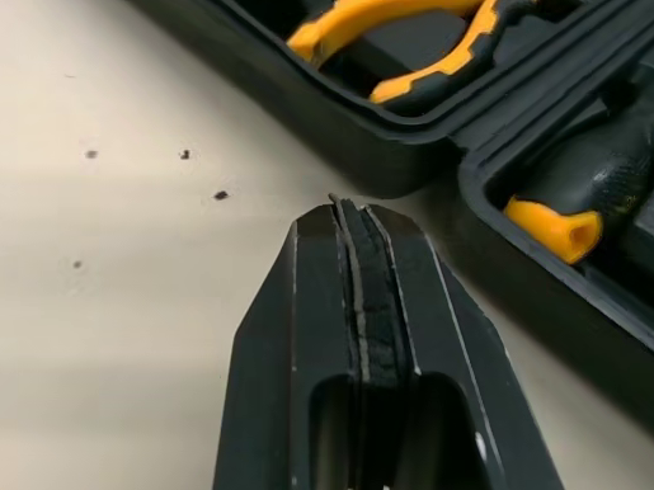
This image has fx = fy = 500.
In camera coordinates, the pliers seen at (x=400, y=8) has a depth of 17.5 cm.
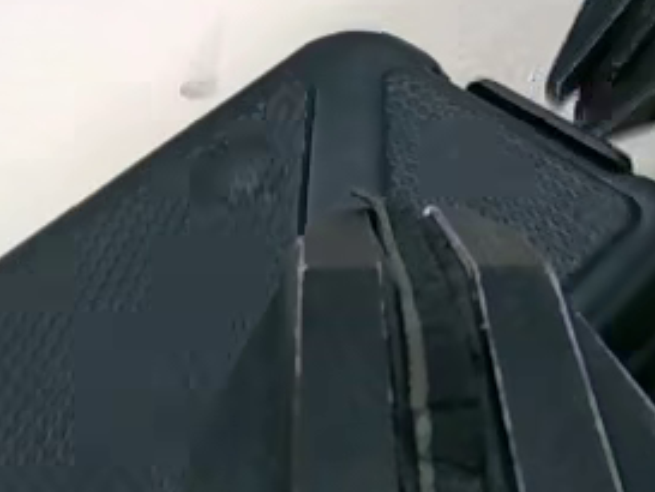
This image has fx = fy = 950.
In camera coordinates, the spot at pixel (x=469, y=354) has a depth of 6.6 cm.
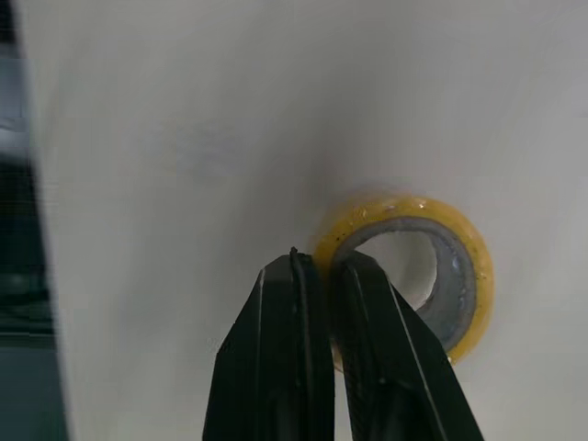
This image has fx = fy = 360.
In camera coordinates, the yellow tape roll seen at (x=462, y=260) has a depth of 9.3 cm.
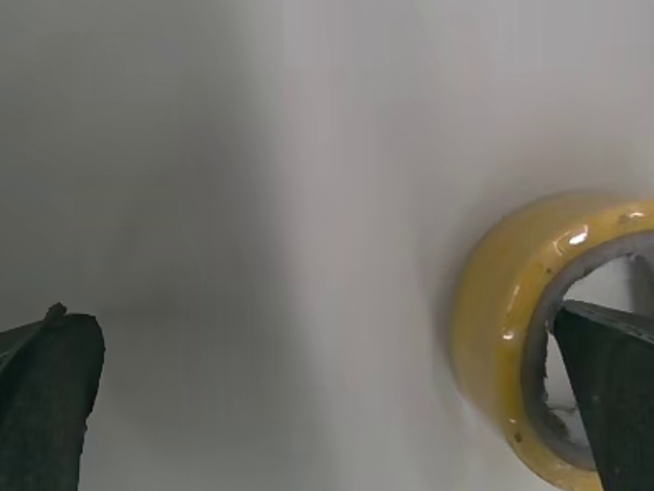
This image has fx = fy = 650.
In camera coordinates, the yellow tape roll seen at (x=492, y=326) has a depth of 9.6 cm.
